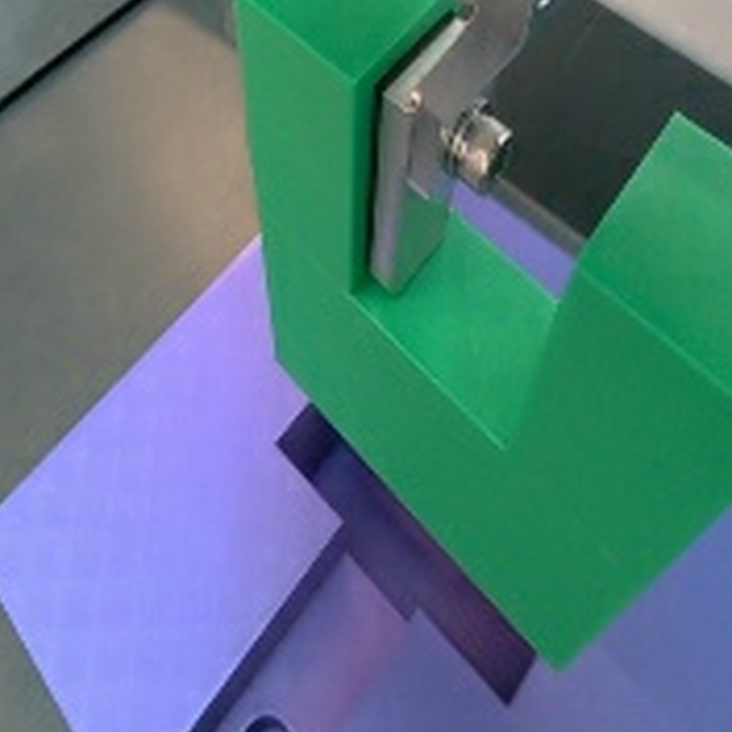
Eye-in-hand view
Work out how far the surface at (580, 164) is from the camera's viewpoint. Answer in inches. The camera is 14.7 in from the surface at (580, 164).
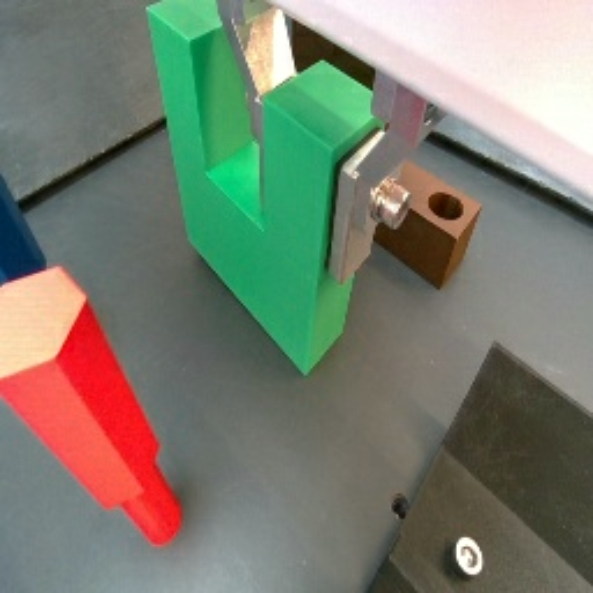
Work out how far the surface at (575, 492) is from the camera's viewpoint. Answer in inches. The camera is 5.2 in from the surface at (575, 492).
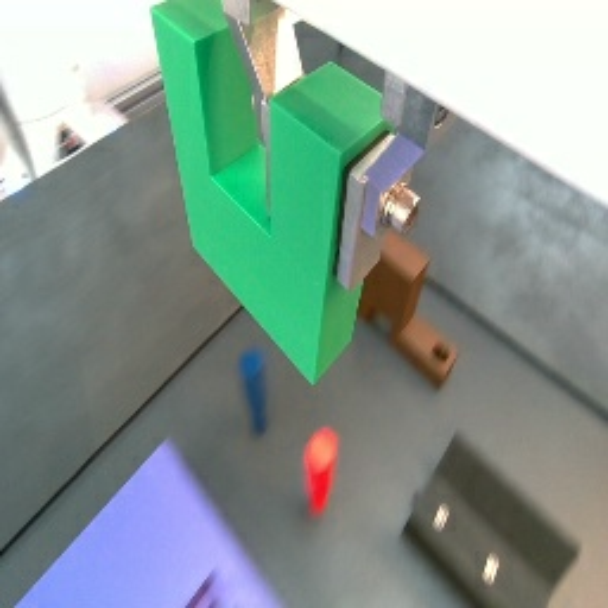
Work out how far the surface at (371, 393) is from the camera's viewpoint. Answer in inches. The camera is 17.1 in from the surface at (371, 393).
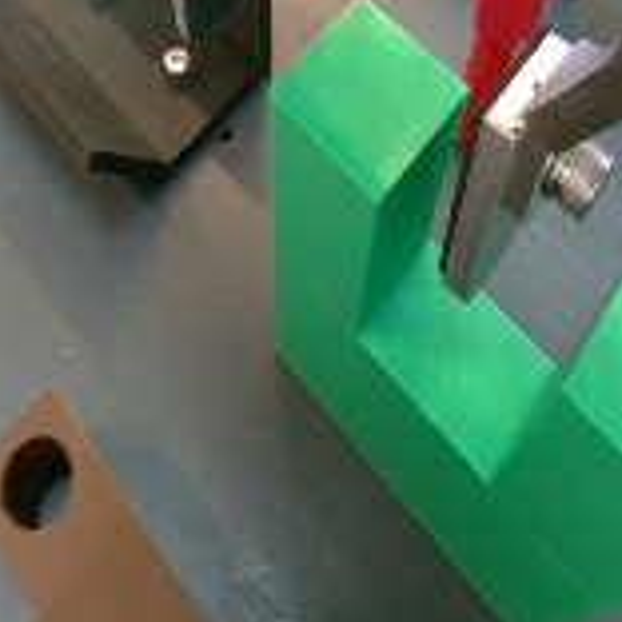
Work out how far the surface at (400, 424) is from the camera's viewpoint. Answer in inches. The camera is 6.6 in from the surface at (400, 424).
